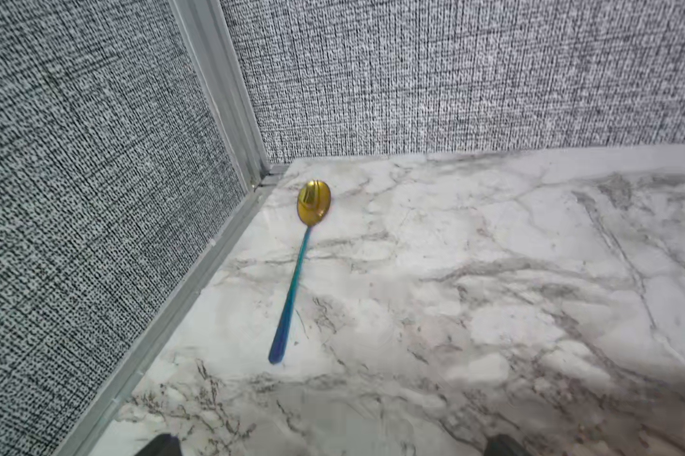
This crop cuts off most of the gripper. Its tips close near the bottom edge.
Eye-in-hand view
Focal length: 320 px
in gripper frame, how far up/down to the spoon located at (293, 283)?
0.044 m down

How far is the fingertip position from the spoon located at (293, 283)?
0.178 m

